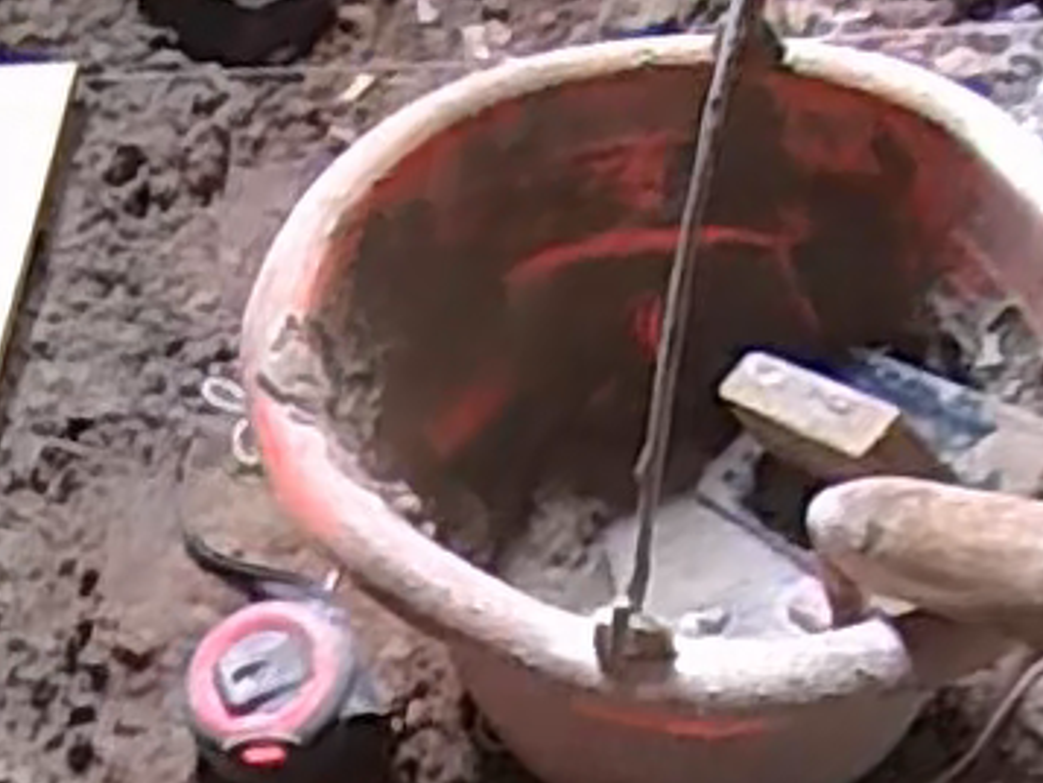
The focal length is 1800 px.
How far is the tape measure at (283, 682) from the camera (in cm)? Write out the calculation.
Endpoints: (183, 682), (357, 681)
Real span: about 5.9 cm
Apparent span = sqrt((357 - 183)^2 + (682 - 681)^2) = 174 px
Distance = focal length * real span / apparent span = 1800 * 5.9 / 174 = 61.0 cm
